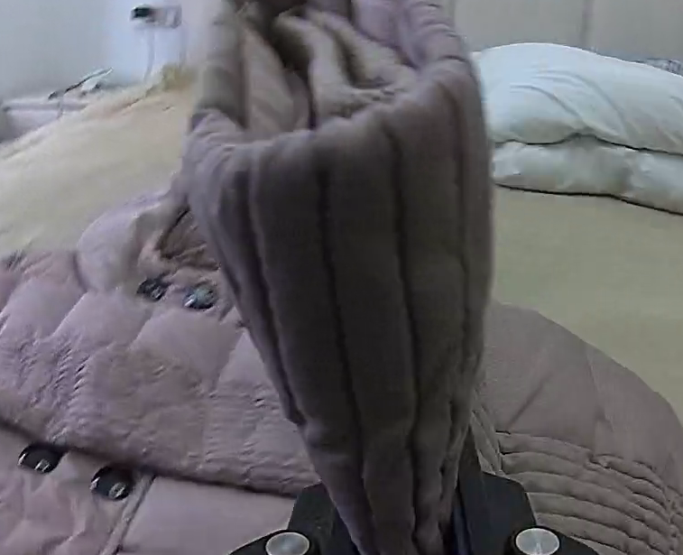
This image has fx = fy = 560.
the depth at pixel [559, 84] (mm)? I'd estimate 859 mm.
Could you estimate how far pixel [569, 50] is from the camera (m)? Looks like 0.981 m.
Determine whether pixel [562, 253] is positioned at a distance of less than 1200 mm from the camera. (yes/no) yes
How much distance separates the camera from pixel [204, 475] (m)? About 0.313 m.
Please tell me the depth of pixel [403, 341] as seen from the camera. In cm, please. About 6.1 cm from the camera.
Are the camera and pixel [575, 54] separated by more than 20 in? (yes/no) yes
